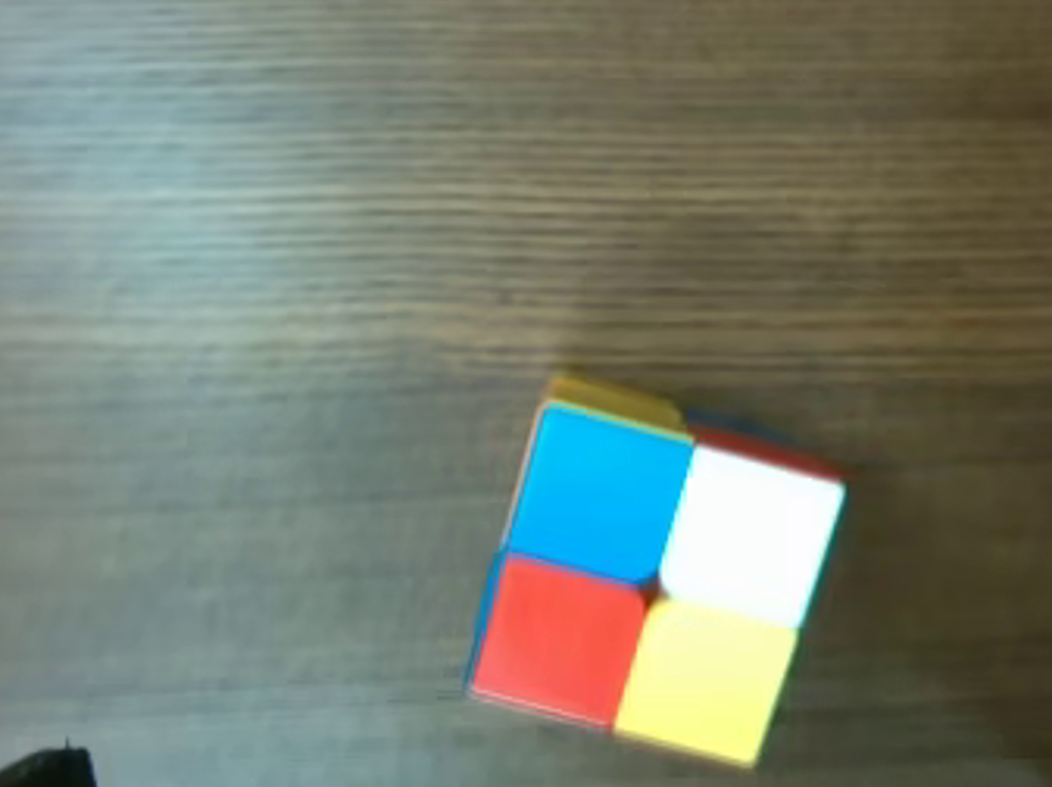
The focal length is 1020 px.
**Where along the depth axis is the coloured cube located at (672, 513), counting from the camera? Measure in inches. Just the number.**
6.2

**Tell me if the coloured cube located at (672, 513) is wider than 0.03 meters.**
yes

